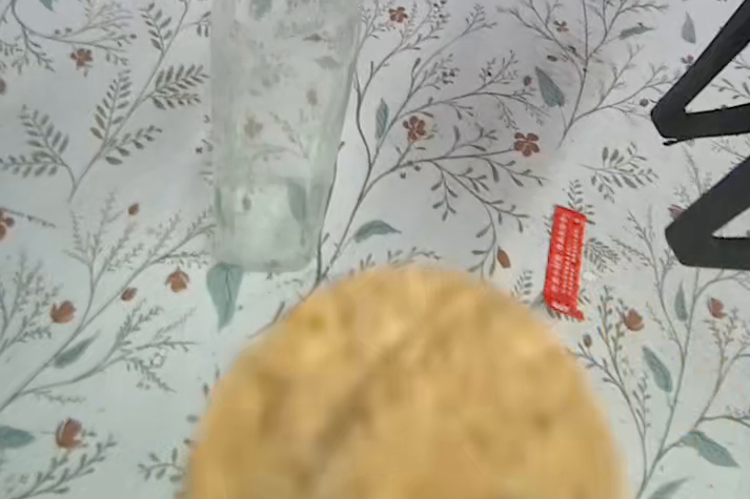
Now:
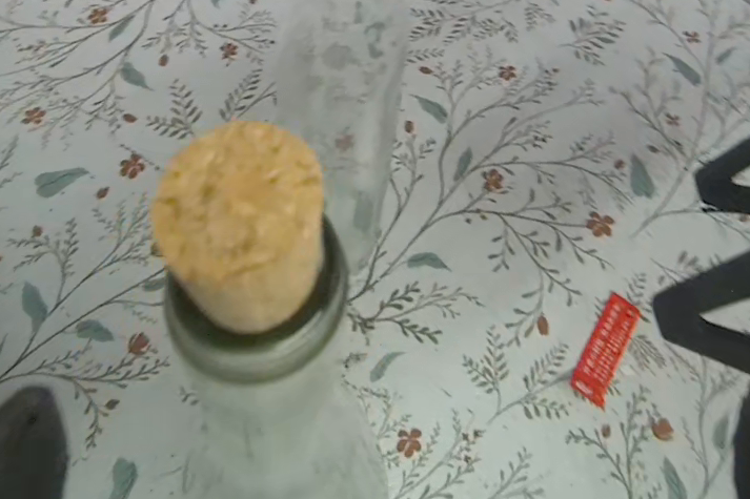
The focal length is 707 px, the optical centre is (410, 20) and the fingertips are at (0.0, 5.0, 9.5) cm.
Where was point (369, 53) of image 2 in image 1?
[332, 7]
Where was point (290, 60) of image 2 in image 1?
[228, 38]
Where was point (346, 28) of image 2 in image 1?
out of view
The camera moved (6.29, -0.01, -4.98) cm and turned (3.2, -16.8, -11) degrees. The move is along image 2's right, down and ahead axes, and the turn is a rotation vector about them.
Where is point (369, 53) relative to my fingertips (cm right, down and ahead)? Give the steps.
In image 1: (332, 7)
Lens distortion: small
With the camera's turn undone = (332, 7) rotated by (-3.2, 16.8, 11) degrees = (540, 52)
Parallax in x = 540 − 369 = 171 px
Pixels from centre = 540 − 410 = 130 px
Depth = (focal length × move right − pixels from centre × move ahead) ÷ parallax = (707 × 6.29 − 130 × (-4.98)) ÷ 171 = (4447.03 − (-647.4)) ÷ 171 = 5094.43 ÷ 171 = 29.8 cm
Right of the camera = (x − centre x) × depth ÷ focal length = (369 − 410) × 29.8 ÷ 707 = -1.7 cm
Down from the camera = (y − centre y) × depth ÷ focal length = (53 − 20) × 29.8 ÷ 707 = 1.4 cm
From the fingertips = (right, down, depth) − fingertips = (-1.7, 1.4, 29.8) − (0.0, 5.0, 9.5) = (-1.7, -3.6, 20.3) cm
Between the fingers? no
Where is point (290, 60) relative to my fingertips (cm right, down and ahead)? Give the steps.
In image 1: (228, 38)
Lens distortion: small
With the camera's turn undone = (228, 38) rotated by (-3.2, 16.8, 11) degrees = (434, 62)
Parallax in x = 434 − 290 = 144 px
Pixels from centre = 434 − 410 = 24 px
Depth = (focal length × move right − pixels from centre × move ahead) ÷ parallax = (707 × 6.29 − 24 × (-4.98)) ÷ 144 = (4447.03 − (-119.52)) ÷ 144 = 4566.55 ÷ 144 = 31.7 cm
Right of the camera = (x − centre x) × depth ÷ focal length = (290 − 410) × 31.7 ÷ 707 = -5.4 cm
Down from the camera = (y − centre y) × depth ÷ focal length = (60 − 20) × 31.7 ÷ 707 = 1.8 cm
From the fingertips = (right, down, depth) − fingertips = (-5.4, 1.8, 31.7) − (0.0, 5.0, 9.5) = (-5.4, -3.2, 22.2) cm
Between the fingers? no
